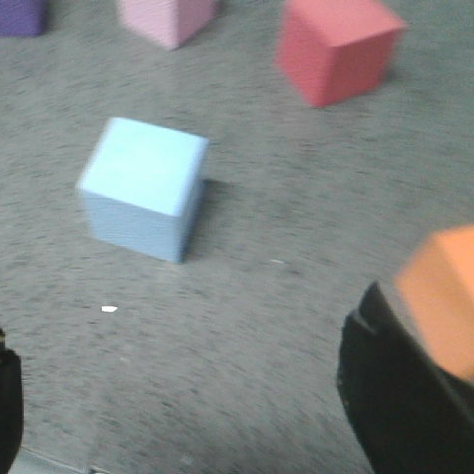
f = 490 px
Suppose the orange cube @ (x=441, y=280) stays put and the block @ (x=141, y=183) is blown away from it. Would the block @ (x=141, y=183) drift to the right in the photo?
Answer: No.
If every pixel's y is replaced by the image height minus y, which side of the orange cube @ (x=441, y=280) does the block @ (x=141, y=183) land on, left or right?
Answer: Left.
